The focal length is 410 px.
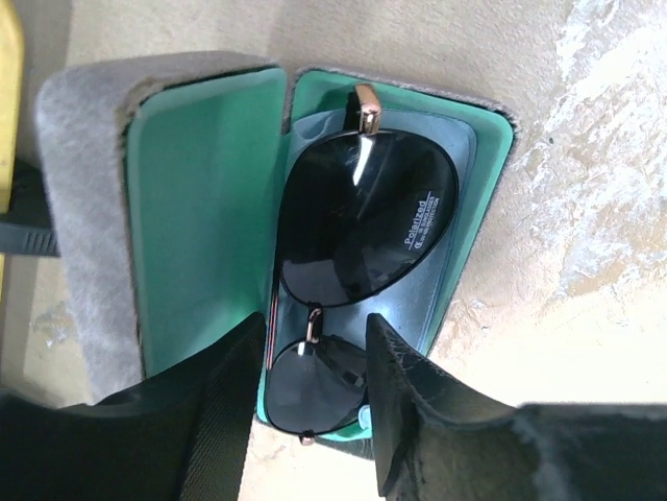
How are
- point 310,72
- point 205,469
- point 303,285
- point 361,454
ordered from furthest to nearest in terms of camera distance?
point 361,454 → point 303,285 → point 310,72 → point 205,469

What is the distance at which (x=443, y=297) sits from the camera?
14.8 cm

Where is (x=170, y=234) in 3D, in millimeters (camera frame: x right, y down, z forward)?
(-32, -4, 76)

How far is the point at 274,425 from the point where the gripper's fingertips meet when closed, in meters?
0.057

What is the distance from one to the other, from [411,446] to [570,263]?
0.388ft

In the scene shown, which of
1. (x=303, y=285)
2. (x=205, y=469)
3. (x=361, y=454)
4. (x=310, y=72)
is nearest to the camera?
(x=205, y=469)

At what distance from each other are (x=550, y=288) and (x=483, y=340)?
0.117ft

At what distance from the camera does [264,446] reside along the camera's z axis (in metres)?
0.229

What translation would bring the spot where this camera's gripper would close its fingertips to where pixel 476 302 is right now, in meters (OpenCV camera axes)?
(0.065, -0.005, 0.017)

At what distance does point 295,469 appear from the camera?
237 mm

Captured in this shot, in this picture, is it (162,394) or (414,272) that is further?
(414,272)

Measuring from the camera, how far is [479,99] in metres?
0.125

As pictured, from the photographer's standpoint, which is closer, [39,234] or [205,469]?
[205,469]

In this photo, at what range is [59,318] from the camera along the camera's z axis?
194 millimetres

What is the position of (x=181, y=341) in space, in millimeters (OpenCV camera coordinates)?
(-37, 21, 96)

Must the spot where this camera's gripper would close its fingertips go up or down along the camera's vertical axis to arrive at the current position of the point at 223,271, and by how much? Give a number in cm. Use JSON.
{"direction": "up", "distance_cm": 2.0}

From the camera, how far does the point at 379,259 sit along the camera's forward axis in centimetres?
13.4

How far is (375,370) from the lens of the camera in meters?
0.110

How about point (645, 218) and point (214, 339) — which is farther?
point (645, 218)

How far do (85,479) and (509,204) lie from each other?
0.139 m

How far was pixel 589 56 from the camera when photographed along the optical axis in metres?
0.118

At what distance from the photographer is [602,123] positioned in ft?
0.415

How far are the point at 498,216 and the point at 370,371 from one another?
2.84 inches

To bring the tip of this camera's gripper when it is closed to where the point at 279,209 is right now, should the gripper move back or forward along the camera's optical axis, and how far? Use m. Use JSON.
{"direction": "back", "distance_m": 0.023}

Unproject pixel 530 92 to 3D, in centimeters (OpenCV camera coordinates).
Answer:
(5.9, -5.0, 12.4)

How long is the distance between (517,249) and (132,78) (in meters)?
0.136

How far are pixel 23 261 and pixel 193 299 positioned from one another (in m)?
0.135
